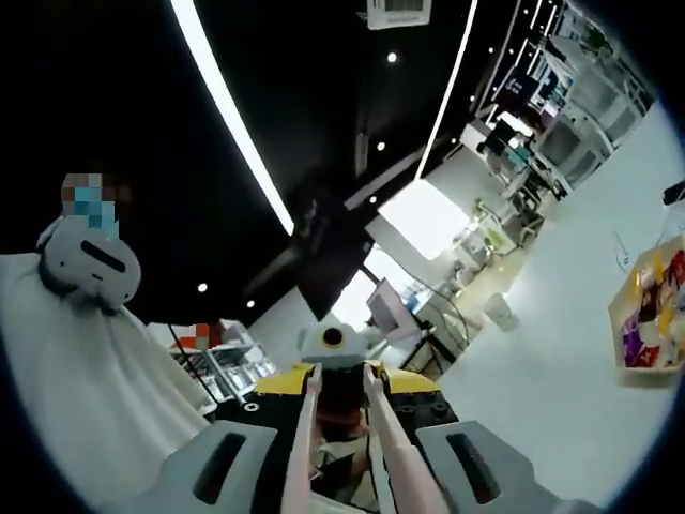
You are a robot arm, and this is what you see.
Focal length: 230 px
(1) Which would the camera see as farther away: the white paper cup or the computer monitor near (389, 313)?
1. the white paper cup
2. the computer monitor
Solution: 2.
